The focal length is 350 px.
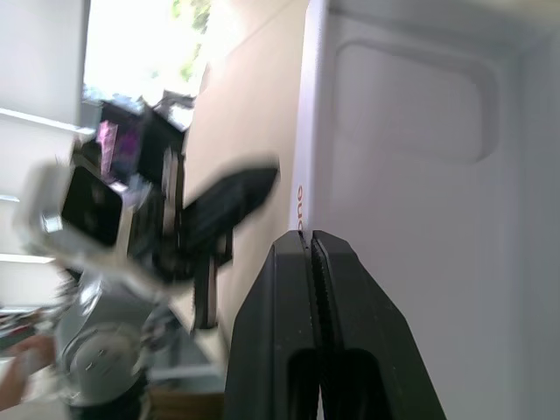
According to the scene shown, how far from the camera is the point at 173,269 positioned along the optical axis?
0.657 feet

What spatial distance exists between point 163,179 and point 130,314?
109mm

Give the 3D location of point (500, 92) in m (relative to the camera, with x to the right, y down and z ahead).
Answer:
(0.100, -0.052, 0.152)

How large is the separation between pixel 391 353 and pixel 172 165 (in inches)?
7.18

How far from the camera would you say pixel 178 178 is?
0.691 ft

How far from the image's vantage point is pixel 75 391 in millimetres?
245

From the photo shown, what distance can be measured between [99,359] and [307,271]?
0.226 m

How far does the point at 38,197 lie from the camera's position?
148 mm

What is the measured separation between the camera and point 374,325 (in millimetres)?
61

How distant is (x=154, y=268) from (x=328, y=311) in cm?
15.0

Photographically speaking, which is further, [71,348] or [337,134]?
[71,348]

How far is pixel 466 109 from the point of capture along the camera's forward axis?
14.6cm

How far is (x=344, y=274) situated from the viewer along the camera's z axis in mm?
69

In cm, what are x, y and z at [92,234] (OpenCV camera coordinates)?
(-8.7, 1.2, 16.2)

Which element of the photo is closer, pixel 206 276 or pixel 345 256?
pixel 345 256

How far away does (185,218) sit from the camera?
0.204 m

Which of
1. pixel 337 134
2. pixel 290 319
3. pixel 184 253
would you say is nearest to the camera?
pixel 290 319

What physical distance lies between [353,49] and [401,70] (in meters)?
0.022

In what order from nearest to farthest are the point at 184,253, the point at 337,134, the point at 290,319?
the point at 290,319 → the point at 337,134 → the point at 184,253

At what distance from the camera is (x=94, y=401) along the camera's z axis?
0.259 m

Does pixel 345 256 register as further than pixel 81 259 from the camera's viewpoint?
No

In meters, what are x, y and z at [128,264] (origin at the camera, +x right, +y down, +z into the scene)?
(-0.078, 0.029, 0.181)

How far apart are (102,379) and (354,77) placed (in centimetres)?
27.2
